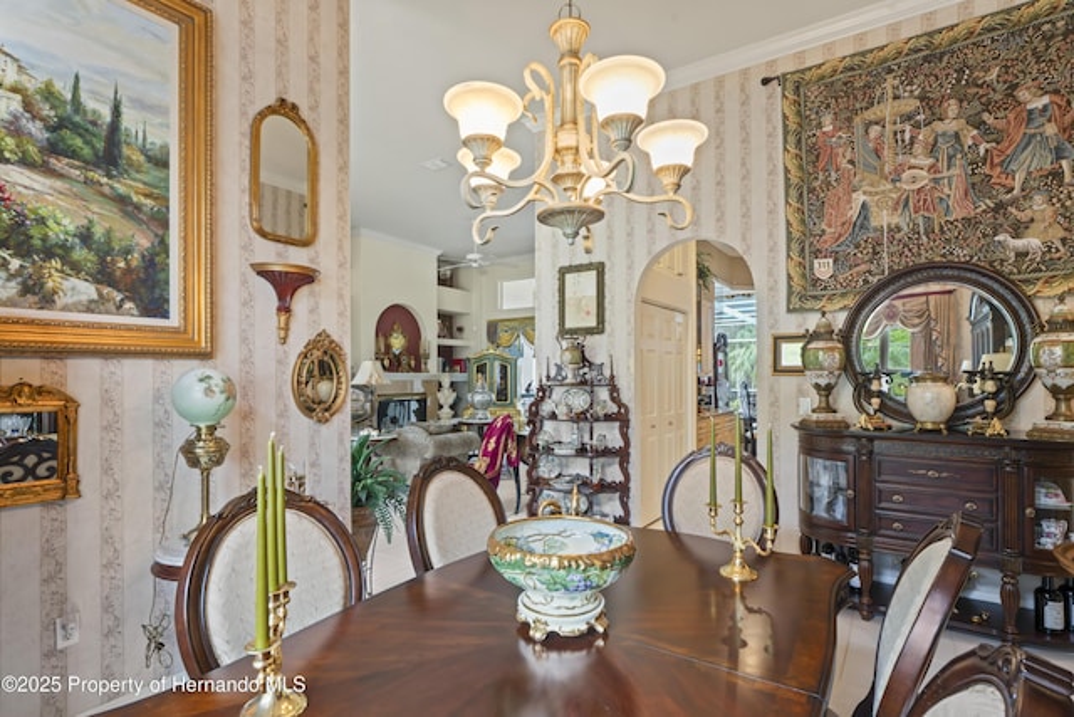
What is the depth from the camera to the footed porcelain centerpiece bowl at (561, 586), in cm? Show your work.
Edges: (487, 550), (635, 550)
Physical span parallel to the image plane: about 32.6 cm
Span in pixels = 635 - 487 = 148 px
Focal length: about 570 px
Depth = focal length * physical span / span in pixels = 570 * 32.6 / 148 = 125.6 cm
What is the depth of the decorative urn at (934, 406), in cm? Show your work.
Edges: (931, 372), (931, 431)
Physical span parallel to the image plane: about 30.6 cm
Span in pixels = 431 - 372 = 59 px
Depth = focal length * physical span / span in pixels = 570 * 30.6 / 59 = 295.6 cm
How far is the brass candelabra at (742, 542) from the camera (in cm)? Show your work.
Edges: (740, 503), (740, 584)
Physical span parallel to the image plane: about 23.0 cm
Span in pixels = 584 - 503 = 81 px
Depth = focal length * physical span / span in pixels = 570 * 23.0 / 81 = 161.9 cm
